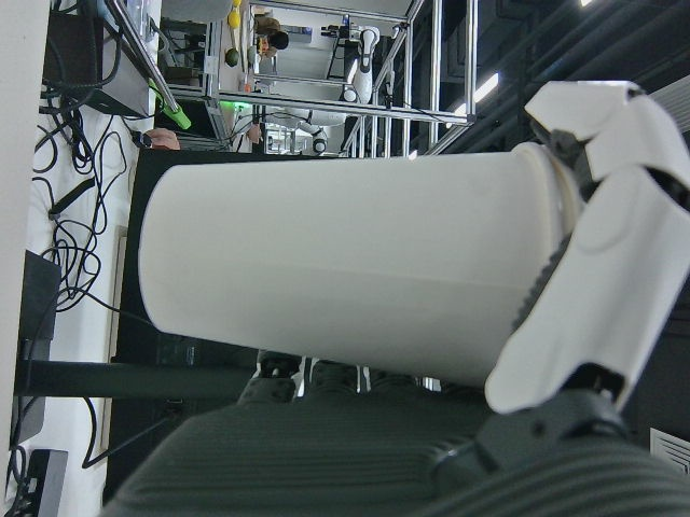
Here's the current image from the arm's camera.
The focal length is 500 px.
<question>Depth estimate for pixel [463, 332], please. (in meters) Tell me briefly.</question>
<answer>The depth of pixel [463, 332] is 0.110 m.</answer>
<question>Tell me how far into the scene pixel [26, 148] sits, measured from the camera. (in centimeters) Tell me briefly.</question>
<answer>Along the camera's viewing axis, pixel [26, 148] is 39.2 cm out.</answer>
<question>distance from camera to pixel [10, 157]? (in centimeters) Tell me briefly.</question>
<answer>In camera coordinates, pixel [10, 157] has a depth of 37.0 cm.</answer>
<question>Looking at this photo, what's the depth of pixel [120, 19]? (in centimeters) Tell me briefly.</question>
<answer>Pixel [120, 19] sits 58.3 cm from the camera.</answer>
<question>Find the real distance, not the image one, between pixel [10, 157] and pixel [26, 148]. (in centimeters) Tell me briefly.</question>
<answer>In the real scene, pixel [10, 157] and pixel [26, 148] are separated by 2.6 cm, point to point.</answer>
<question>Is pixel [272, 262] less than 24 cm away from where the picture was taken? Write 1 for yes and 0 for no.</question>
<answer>1</answer>
